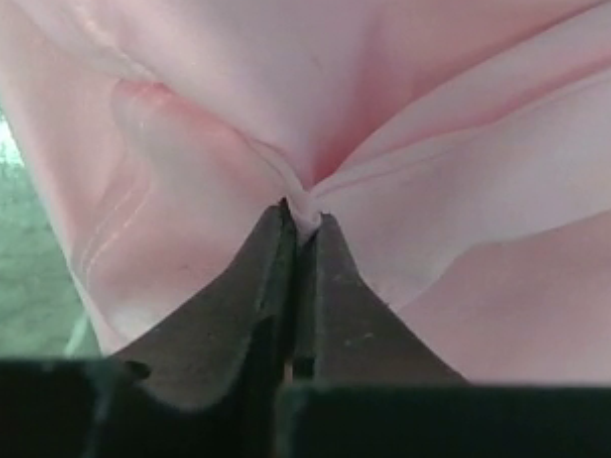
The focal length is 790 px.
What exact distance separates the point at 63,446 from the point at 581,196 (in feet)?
0.610

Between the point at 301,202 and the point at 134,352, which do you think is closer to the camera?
the point at 134,352

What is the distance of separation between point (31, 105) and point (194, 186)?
0.159 ft

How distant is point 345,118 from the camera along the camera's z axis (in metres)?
0.199

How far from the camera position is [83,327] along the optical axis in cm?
24.0

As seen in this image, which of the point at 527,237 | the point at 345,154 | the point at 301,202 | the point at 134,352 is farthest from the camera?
the point at 527,237

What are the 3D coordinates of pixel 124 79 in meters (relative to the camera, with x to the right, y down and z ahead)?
(-0.044, -0.037, 0.193)

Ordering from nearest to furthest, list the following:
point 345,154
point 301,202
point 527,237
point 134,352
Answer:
point 134,352
point 301,202
point 345,154
point 527,237

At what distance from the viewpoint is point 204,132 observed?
18.9 centimetres

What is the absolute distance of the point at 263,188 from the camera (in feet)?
0.617

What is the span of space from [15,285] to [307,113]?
0.104m

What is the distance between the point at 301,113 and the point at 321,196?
2.1cm

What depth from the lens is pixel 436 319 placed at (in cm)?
23.2

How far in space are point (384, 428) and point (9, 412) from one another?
0.016 meters

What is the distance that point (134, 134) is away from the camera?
197 mm

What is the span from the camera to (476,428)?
0.033 metres

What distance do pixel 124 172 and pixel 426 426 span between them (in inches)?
7.20

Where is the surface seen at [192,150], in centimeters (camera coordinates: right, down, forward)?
(-2.7, -1.9, 19.1)

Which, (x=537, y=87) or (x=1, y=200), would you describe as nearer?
(x=537, y=87)

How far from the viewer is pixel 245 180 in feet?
0.622

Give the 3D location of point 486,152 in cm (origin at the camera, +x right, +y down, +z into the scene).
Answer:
(4.5, -1.9, 19.2)

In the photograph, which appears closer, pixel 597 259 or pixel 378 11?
pixel 378 11

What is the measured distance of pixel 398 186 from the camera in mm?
193
